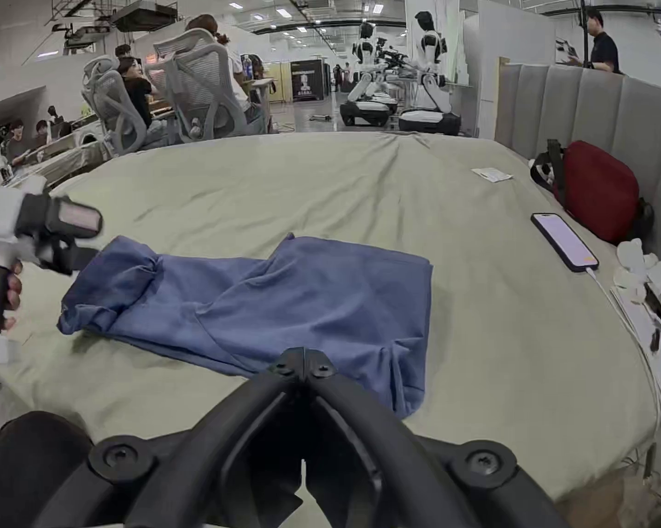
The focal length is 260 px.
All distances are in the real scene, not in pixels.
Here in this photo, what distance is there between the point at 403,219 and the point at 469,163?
0.405 m

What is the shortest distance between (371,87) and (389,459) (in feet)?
14.162

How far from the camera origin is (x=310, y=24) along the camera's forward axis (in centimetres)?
481.8

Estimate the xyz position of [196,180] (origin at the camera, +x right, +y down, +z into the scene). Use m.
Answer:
(-0.347, -0.214, 0.597)

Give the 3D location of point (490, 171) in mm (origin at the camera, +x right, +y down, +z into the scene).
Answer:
(439, -236, 597)

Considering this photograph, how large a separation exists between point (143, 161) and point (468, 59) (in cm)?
367.7

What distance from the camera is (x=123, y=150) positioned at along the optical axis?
49.31 inches

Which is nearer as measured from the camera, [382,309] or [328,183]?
[382,309]

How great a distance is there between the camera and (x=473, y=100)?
2.437 metres

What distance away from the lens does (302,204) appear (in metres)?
0.463

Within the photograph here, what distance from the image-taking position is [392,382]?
7.38 inches

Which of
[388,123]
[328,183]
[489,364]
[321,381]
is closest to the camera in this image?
[321,381]

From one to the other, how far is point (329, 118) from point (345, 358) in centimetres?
445.4

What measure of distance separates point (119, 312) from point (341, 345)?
0.261 metres

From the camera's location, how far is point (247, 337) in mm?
220

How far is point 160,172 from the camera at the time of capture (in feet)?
2.263

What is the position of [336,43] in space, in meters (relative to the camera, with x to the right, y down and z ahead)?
(0.265, -5.621, 5.112)

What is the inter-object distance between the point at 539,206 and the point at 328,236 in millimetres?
472

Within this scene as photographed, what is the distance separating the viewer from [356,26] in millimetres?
4779

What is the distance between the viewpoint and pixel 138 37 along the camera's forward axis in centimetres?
368.1

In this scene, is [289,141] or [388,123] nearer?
[289,141]

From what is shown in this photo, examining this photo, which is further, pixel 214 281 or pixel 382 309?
pixel 214 281

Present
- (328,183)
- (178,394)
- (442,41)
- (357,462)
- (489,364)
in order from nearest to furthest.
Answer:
(357,462), (178,394), (489,364), (328,183), (442,41)
